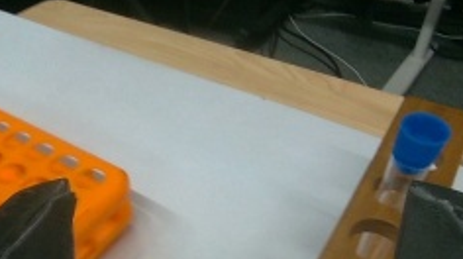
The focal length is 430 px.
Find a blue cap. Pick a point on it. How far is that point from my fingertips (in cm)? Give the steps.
Where the fingertips would meet: at (225, 206), depth ≈ 11.2 cm
Blue cap: at (424, 132), depth ≈ 14.9 cm
Forward = object depth − fingertip depth = 14.9 − 11.2 = 3.7 cm
Right of the fingertips ≈ 7.3 cm
Down from the fingertips ≈ -2.4 cm
Distance = √(forward² + right² + down²) = √(3.7² + 7.3² + (-2.4)²) = 8.5 cm
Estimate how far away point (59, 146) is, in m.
0.270
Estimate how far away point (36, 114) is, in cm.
38.0
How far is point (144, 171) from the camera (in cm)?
32.1
